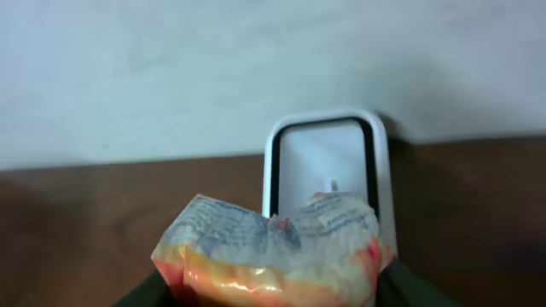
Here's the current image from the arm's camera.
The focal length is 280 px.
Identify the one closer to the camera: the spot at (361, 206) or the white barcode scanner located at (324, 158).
spot at (361, 206)

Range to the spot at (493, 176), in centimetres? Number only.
21.5

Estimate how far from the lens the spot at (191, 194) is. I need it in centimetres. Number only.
32.5

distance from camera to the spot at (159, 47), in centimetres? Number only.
24.0

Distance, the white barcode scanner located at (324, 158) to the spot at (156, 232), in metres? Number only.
0.223

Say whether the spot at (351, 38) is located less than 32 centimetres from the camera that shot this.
Yep.

